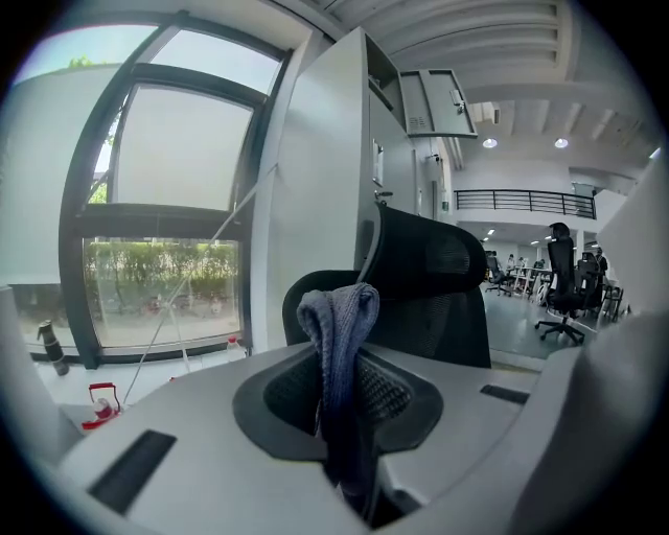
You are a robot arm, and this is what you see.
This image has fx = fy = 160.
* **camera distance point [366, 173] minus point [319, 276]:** 6.1 cm.
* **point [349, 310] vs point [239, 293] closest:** Point [349, 310].
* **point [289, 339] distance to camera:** 19.5 cm.
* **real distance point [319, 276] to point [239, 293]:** 80.6 cm.
